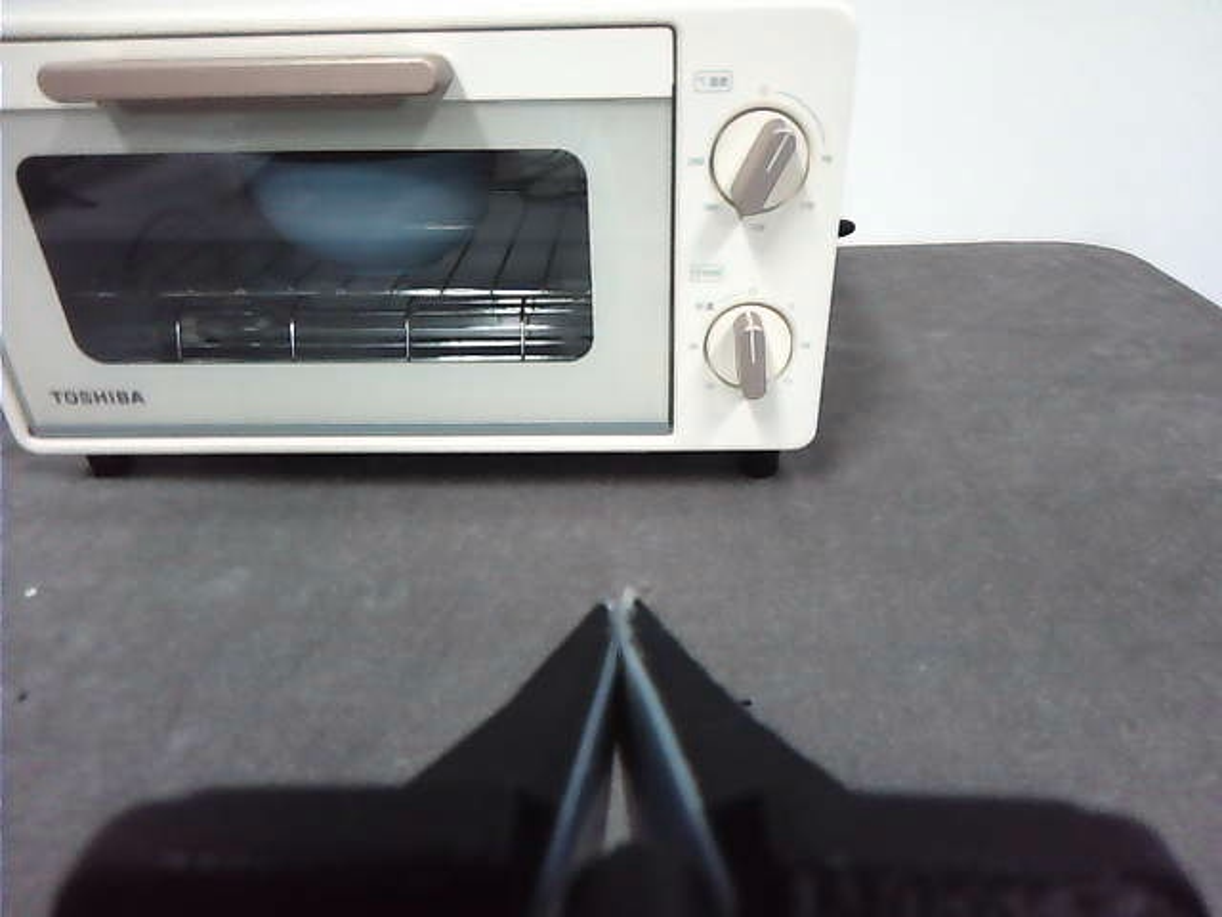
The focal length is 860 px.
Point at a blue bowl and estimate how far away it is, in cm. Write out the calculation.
Location: (409, 191)
Endpoints: (370, 153), (370, 270)
Apparent size = 270 - 153 = 117 px
Actual size: about 4.5 cm
Depth = focal length * actual size / apparent size = 860 * 4.5 / 117 = 33.1 cm
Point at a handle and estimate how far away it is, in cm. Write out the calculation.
Location: (222, 77)
Endpoints: (39, 82), (449, 77)
Apparent size = sqrt((449 - 39)^2 + (82 - 77)^2) = 410 px
Actual size: about 13.9 cm
Depth = focal length * actual size / apparent size = 860 * 13.9 / 410 = 29.2 cm
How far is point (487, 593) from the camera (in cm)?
34.5
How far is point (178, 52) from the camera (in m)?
0.30
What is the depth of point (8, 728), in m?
0.28
